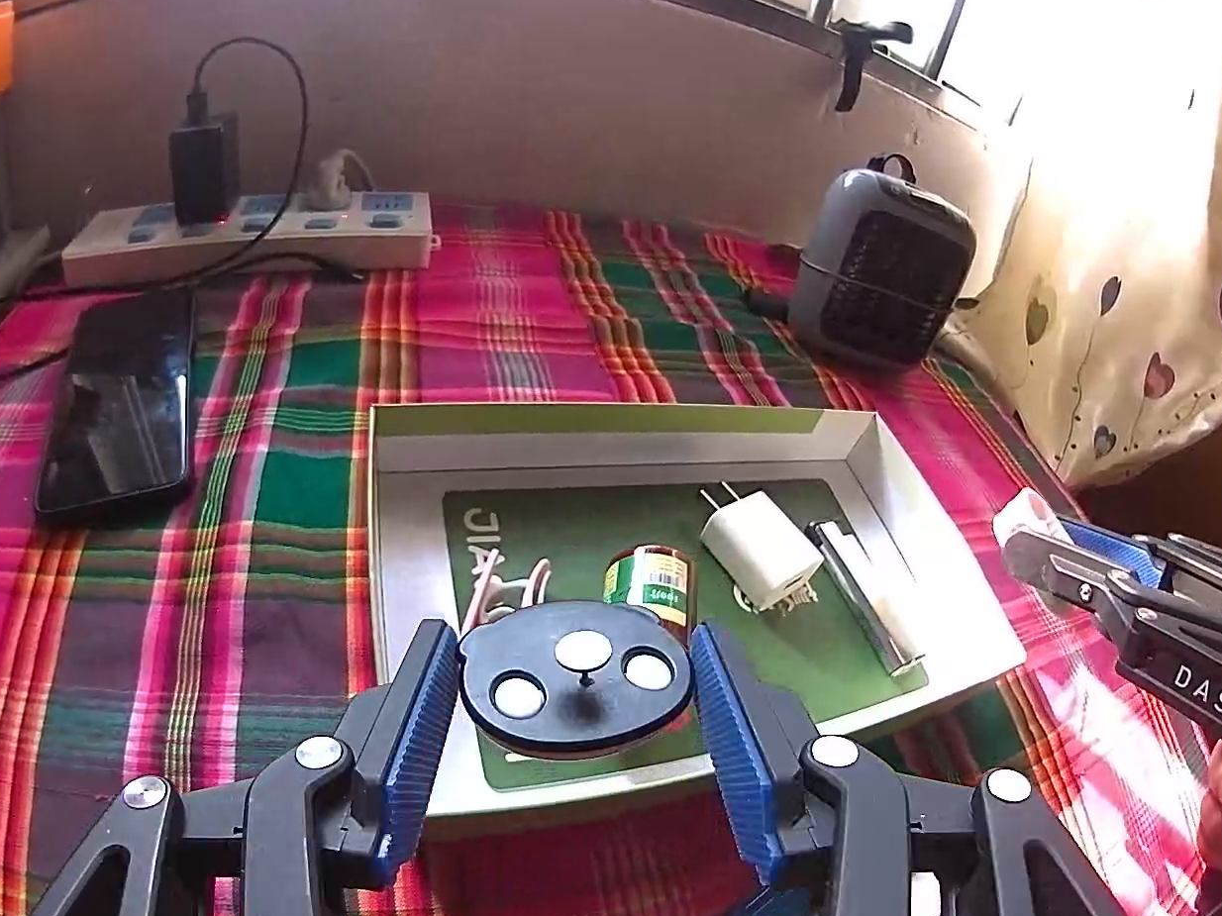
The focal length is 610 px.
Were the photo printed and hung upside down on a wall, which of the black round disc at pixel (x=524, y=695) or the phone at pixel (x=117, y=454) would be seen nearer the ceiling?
the black round disc
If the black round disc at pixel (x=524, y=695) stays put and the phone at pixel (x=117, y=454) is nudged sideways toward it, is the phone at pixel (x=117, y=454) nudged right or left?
right
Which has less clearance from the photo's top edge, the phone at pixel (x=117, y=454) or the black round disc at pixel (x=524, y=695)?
the phone
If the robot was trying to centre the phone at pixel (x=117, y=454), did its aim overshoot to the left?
no
